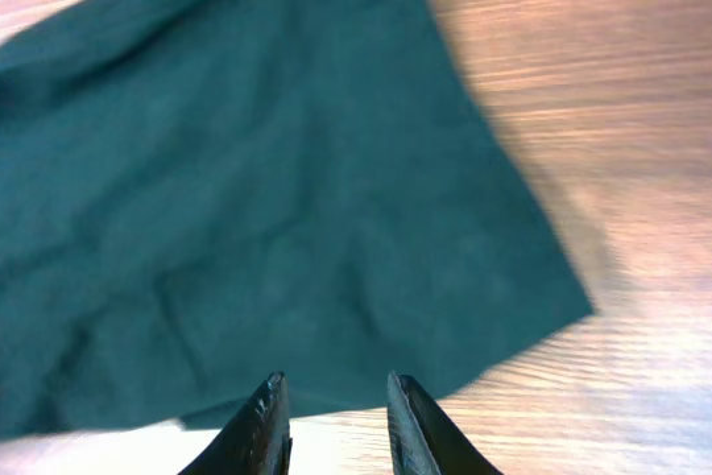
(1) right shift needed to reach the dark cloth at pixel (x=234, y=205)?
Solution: No
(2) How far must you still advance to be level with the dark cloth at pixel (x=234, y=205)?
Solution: 172 mm or so.
